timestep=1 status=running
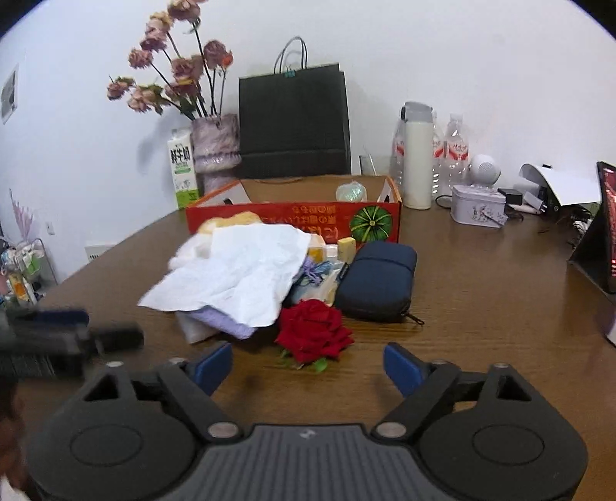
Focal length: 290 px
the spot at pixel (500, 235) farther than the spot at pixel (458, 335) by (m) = 0.200
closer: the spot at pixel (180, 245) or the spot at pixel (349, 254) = spot at pixel (349, 254)
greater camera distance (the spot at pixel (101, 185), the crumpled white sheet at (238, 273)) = spot at pixel (101, 185)
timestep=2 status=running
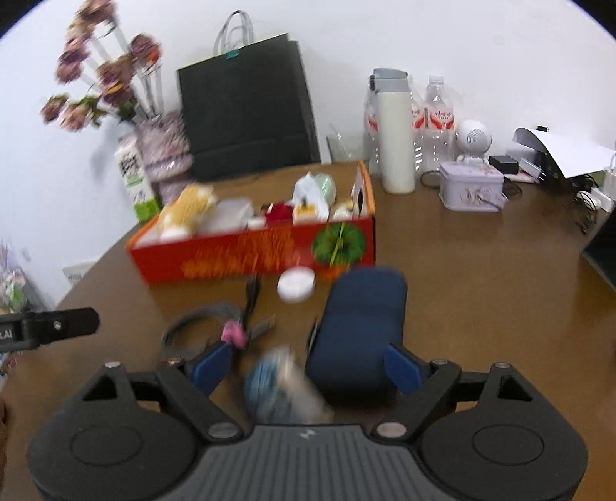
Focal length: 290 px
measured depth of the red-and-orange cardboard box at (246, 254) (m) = 0.317
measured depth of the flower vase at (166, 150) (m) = 0.512
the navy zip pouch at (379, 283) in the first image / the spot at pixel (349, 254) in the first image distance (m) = 0.097
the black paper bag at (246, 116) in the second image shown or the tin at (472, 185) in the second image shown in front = tin
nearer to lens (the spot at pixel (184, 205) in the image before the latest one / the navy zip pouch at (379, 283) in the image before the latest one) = navy zip pouch at (379, 283) in the image before the latest one
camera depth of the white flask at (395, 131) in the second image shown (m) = 0.421
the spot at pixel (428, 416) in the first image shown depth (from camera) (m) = 0.062
